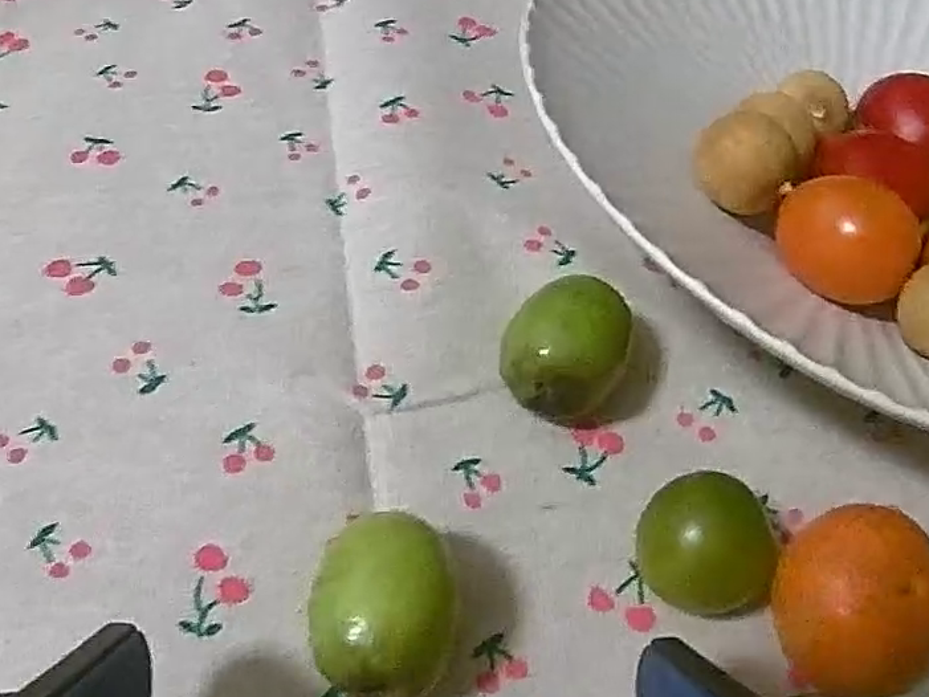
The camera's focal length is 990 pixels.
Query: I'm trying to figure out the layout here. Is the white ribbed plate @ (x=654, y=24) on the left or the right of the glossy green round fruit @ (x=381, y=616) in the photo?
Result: right
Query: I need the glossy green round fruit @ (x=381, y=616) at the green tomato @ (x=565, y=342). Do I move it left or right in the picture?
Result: right
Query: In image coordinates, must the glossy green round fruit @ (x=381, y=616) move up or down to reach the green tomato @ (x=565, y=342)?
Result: up
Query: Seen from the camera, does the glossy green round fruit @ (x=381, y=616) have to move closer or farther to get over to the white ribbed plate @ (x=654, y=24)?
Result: farther
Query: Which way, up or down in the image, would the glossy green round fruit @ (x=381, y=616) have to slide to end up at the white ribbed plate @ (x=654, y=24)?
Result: up
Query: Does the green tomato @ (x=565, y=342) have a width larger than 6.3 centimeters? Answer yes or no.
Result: no
